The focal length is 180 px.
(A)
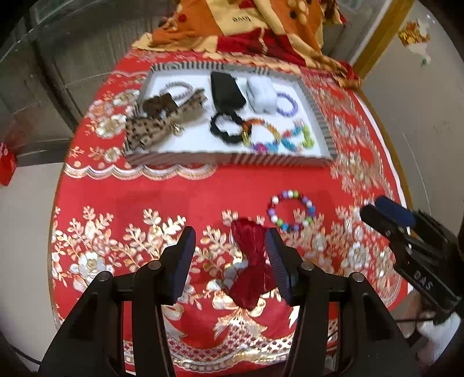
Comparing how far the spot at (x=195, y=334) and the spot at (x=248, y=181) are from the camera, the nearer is the spot at (x=195, y=334).
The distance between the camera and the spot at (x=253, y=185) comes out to 25.4 centimetres.
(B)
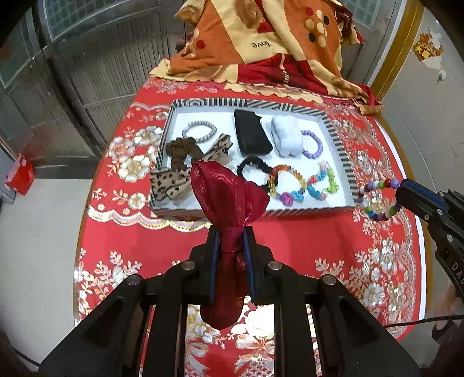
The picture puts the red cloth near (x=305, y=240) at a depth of 24.7 centimetres.
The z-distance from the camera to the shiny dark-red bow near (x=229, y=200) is 10.7 centimetres.
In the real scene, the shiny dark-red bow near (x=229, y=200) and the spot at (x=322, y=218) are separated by 22.4 centimetres, point to point.
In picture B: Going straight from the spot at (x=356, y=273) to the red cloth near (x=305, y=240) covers 12.2 centimetres.
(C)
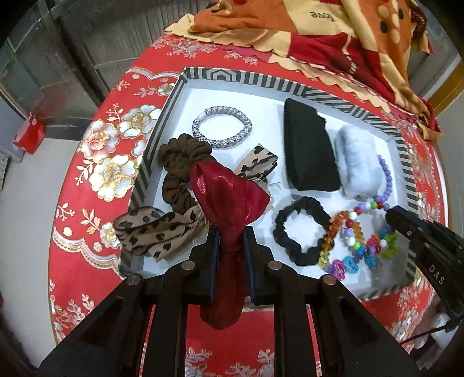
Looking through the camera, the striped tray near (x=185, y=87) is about 19.0 centimetres away.
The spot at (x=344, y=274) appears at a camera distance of 14.3 centimetres.
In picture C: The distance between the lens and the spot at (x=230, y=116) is 19.3 centimetres.
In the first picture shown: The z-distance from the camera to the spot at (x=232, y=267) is 21.0 centimetres.
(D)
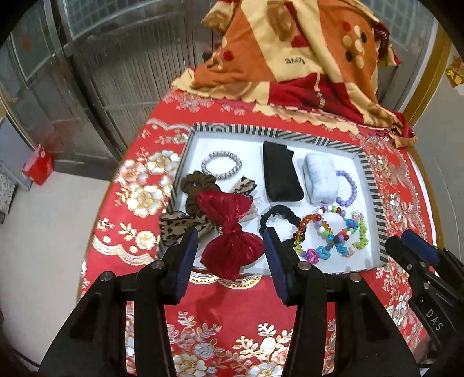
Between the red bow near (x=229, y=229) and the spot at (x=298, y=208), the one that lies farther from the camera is the spot at (x=298, y=208).
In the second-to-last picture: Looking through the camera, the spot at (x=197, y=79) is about 18.9 centimetres away.
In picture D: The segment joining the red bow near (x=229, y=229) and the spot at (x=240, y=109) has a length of 28.6 centimetres.
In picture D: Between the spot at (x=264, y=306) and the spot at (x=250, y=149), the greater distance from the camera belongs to the spot at (x=250, y=149).
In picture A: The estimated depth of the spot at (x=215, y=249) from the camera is 21.5 centimetres.
